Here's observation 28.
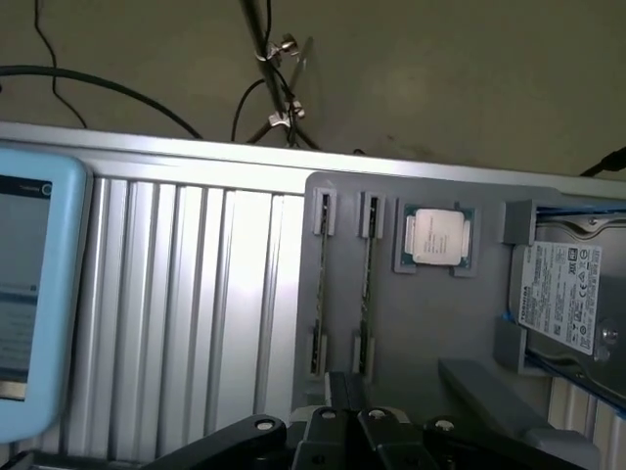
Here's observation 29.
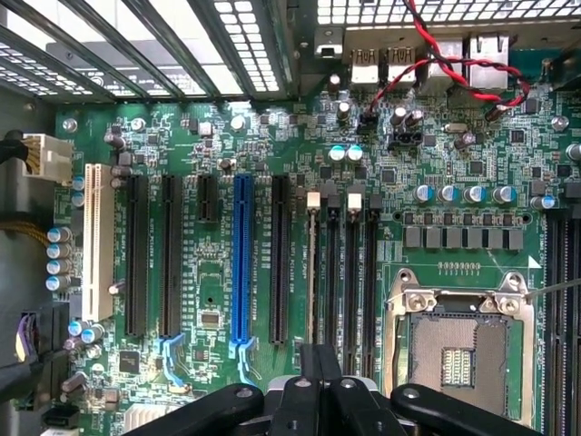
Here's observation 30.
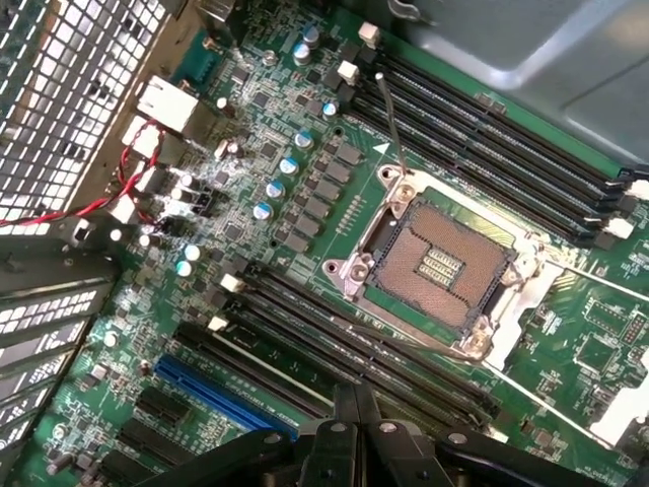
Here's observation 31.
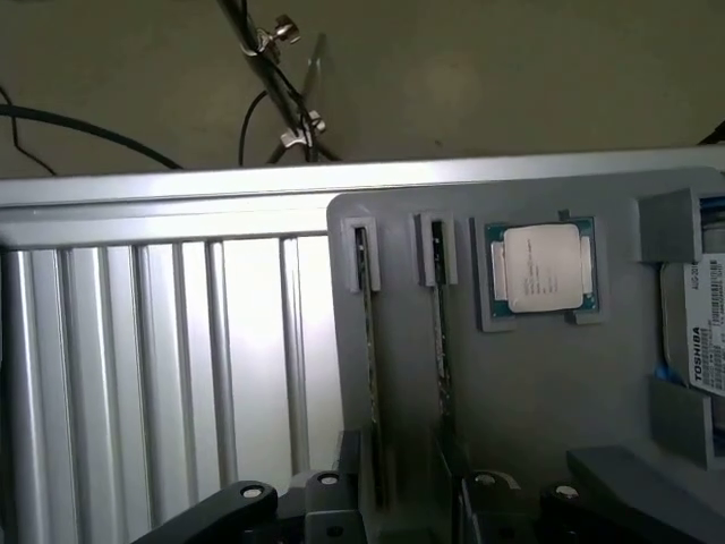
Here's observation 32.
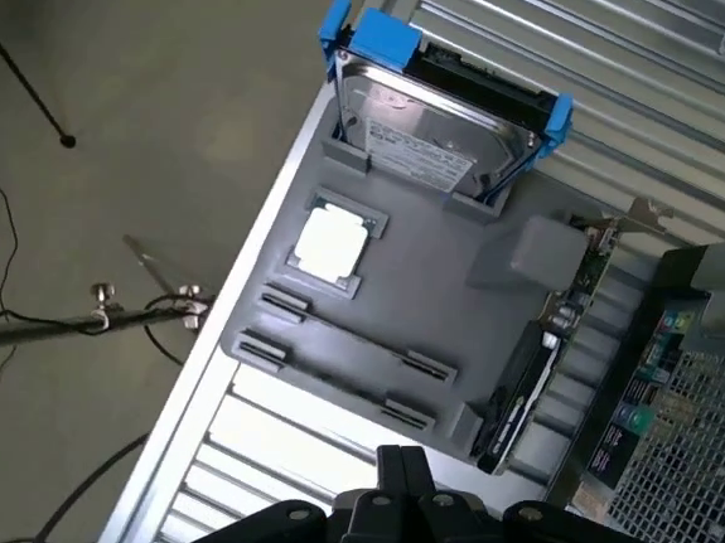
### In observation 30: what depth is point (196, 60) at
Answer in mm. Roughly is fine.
The camera is 199 mm from point (196, 60).

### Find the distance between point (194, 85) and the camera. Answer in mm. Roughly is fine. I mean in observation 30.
205 mm, roughly.

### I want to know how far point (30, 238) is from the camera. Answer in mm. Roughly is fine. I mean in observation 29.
200 mm or so.

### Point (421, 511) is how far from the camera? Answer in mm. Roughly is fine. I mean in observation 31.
231 mm or so.

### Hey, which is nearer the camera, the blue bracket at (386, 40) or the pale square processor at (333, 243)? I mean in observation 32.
The blue bracket is closer.

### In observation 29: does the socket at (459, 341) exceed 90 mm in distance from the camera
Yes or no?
Yes

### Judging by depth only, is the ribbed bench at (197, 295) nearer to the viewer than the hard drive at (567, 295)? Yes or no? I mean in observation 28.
No

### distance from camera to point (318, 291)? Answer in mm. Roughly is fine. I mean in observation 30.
Roughly 209 mm from the viewpoint.

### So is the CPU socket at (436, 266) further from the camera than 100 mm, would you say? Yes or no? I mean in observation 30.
Yes

